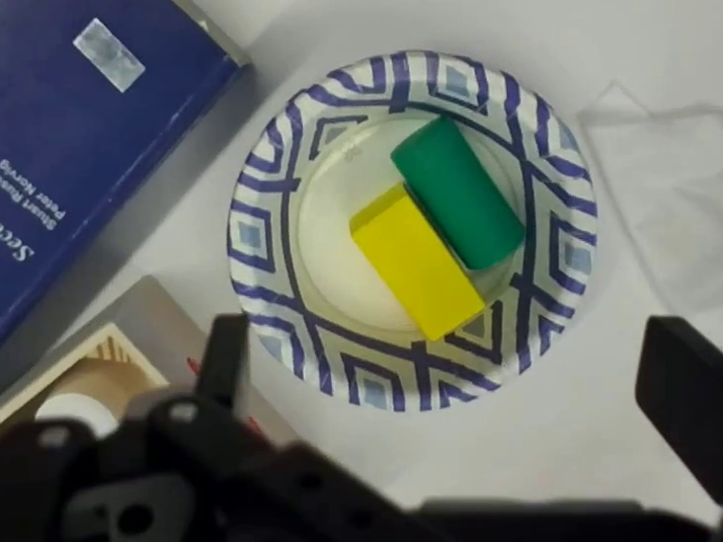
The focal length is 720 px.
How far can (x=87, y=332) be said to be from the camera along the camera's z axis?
300 millimetres

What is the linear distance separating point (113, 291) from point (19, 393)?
0.066 metres

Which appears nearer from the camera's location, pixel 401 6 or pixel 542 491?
pixel 401 6

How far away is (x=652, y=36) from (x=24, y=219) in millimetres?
270

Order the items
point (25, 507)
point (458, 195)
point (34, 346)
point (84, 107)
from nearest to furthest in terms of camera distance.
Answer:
point (25, 507) < point (84, 107) < point (458, 195) < point (34, 346)

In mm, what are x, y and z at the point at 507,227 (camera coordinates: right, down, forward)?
(60, -18, 309)

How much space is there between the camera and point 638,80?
31.9 centimetres

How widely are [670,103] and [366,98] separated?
0.134 meters

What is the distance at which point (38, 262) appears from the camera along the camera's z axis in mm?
284

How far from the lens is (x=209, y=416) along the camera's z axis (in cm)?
11.4

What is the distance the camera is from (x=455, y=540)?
85 millimetres

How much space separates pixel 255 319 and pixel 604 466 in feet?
0.638

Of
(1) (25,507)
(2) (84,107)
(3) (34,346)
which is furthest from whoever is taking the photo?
(3) (34,346)

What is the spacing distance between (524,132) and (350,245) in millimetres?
92

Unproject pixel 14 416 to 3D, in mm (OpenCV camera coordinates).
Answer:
(-157, 66, 318)

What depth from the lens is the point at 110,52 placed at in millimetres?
262

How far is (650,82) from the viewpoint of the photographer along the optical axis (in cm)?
32.0

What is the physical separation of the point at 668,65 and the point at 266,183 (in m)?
0.178

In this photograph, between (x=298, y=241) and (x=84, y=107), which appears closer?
(x=84, y=107)

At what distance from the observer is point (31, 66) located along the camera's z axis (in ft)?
0.858

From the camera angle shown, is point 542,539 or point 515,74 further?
point 515,74

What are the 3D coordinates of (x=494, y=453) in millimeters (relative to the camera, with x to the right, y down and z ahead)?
(65, 91, 369)

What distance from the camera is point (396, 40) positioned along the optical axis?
31.0 cm
